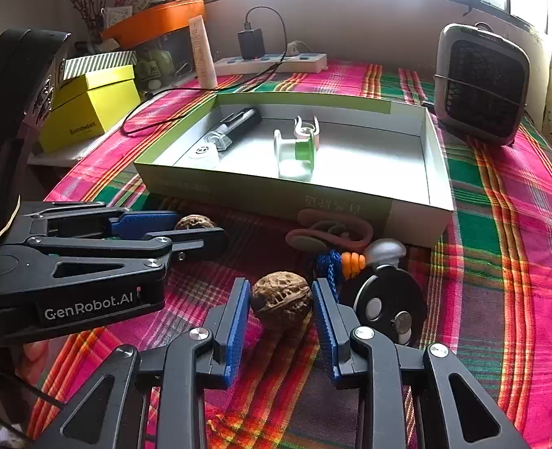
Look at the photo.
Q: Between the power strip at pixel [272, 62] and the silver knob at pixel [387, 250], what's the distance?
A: About 44.0 centimeters
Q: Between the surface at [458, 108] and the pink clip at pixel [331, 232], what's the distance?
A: About 22.8 centimeters
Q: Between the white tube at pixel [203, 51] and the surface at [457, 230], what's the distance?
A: About 44.4 centimeters
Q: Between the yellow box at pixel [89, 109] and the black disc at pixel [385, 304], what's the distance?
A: About 51.6 centimeters
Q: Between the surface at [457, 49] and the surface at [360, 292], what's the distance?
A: About 26.9 centimeters
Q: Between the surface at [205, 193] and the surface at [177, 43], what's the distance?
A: About 54.6 centimeters
